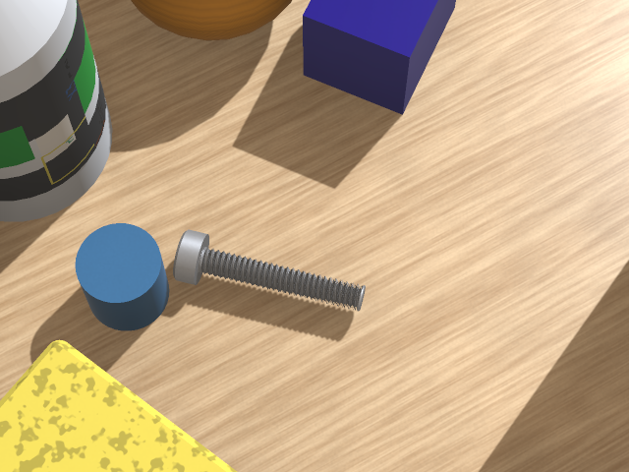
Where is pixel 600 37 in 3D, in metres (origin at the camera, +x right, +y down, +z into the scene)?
(0.091, -0.063, 0.440)

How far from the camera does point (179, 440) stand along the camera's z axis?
0.351m

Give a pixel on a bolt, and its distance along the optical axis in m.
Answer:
(257, 272), 0.397 m

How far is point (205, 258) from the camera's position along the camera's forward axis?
1.309 feet

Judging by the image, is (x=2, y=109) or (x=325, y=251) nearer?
(x=2, y=109)

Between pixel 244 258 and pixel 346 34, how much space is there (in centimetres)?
7.1

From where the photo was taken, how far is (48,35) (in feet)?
1.131

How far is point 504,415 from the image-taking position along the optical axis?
391 millimetres

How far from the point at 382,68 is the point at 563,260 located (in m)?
0.078

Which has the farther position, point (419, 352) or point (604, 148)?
point (604, 148)

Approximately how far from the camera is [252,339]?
15.76 inches

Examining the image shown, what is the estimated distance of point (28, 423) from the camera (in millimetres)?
352

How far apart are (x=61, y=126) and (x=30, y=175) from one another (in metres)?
0.020

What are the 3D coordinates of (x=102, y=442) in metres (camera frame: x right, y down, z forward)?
(-0.053, 0.052, 0.350)

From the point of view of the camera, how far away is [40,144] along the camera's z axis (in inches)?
14.88

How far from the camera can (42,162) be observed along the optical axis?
1.269 ft

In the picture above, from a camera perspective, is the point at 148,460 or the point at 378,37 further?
the point at 378,37

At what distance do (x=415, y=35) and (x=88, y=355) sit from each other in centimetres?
13.1
